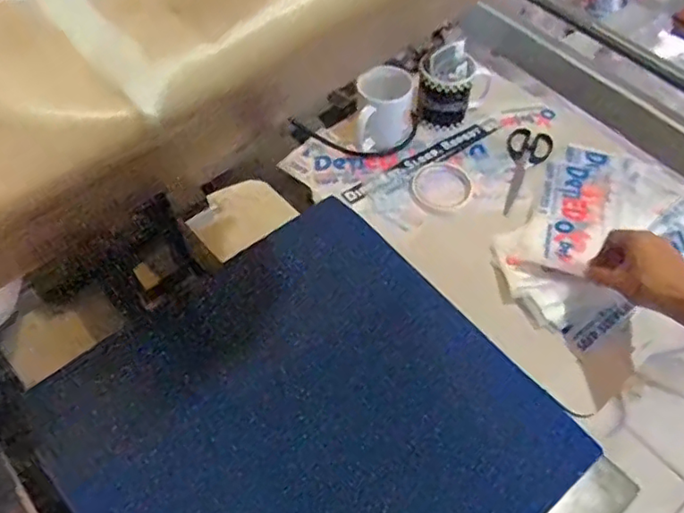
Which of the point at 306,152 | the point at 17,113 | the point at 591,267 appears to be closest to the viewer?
the point at 17,113

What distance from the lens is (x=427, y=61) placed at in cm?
84.7

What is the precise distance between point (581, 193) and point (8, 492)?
31.04 inches

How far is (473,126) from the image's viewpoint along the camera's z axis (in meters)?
0.913

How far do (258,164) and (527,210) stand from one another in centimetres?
38.2

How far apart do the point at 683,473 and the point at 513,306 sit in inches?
35.10

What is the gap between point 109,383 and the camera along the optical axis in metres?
0.676

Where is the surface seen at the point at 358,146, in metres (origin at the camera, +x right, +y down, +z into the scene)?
(0.024, -0.163, 0.873)

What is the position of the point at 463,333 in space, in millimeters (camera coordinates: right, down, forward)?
(127, 81, 618)

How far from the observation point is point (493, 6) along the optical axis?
3.927 ft

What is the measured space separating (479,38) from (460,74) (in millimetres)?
500

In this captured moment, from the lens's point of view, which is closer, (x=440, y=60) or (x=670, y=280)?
(x=670, y=280)

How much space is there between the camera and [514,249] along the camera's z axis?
77.2cm

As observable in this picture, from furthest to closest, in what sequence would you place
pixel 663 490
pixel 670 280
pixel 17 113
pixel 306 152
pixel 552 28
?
1. pixel 663 490
2. pixel 552 28
3. pixel 306 152
4. pixel 670 280
5. pixel 17 113

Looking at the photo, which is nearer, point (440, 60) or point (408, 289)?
point (408, 289)

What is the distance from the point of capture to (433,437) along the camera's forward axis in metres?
0.609

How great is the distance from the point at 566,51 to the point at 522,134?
0.997ft

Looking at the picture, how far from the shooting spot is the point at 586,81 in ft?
3.713

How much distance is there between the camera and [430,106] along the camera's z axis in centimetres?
87.7

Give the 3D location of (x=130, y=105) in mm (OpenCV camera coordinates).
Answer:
(-49, -35, 138)

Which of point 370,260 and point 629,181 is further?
point 629,181

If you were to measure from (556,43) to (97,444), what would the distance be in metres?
1.021

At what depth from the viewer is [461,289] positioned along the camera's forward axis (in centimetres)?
76.9
